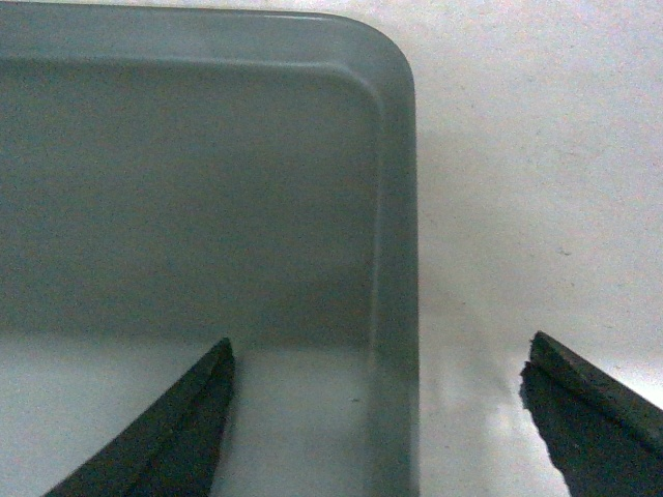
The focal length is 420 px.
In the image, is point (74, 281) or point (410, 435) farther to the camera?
point (74, 281)

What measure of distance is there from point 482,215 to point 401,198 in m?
0.031

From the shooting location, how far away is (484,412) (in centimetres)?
10.1

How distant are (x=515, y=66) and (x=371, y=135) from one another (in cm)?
6.9

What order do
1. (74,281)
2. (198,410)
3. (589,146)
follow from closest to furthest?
(198,410) < (74,281) < (589,146)

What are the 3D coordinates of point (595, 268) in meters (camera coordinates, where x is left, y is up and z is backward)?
(-0.074, -0.004, -0.119)

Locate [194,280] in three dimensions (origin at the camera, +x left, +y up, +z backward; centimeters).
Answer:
(4.0, -0.7, -11.3)

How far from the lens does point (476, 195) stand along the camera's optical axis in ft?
0.429

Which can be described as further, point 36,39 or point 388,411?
point 36,39

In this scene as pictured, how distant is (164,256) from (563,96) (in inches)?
5.77

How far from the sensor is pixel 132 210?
4.88 inches

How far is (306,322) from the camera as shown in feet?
0.351

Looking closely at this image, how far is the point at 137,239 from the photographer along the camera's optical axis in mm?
119

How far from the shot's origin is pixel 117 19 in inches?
5.75

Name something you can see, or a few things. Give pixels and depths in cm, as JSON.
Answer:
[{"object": "bare shelf", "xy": [518, 155], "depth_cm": 13.8}]

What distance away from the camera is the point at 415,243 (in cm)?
10.4

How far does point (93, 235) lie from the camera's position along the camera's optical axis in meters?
0.120

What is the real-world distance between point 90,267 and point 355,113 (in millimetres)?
94
